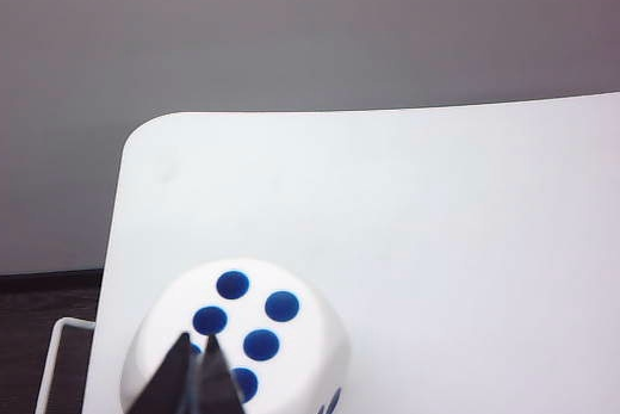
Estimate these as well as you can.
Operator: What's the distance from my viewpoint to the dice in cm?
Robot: In camera coordinates, the dice has a depth of 22.2 centimeters.
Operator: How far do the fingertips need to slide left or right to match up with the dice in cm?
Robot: In the left-right direction, the dice is displaced from the claw by 2.2 centimeters to the right.
